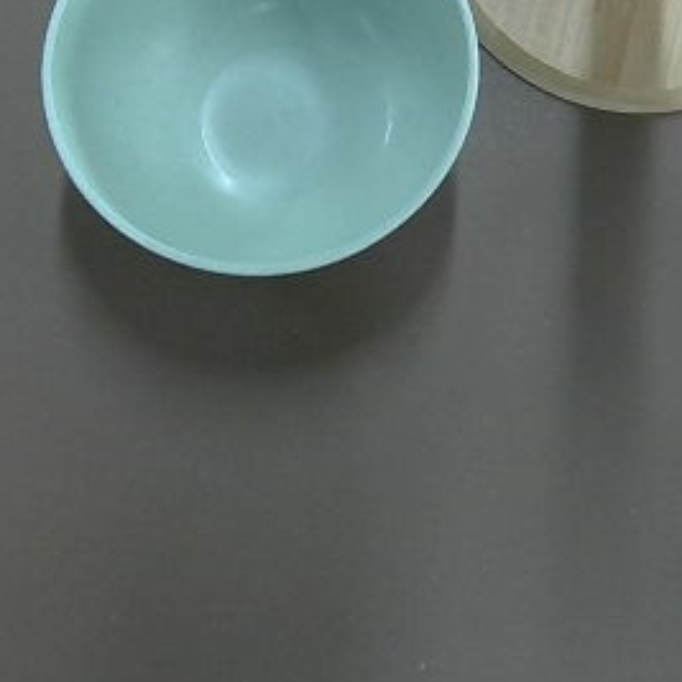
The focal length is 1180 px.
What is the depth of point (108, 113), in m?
0.385
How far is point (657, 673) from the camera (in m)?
0.377
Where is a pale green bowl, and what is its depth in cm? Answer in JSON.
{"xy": [264, 34], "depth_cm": 41.2}
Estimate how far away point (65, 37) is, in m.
0.368
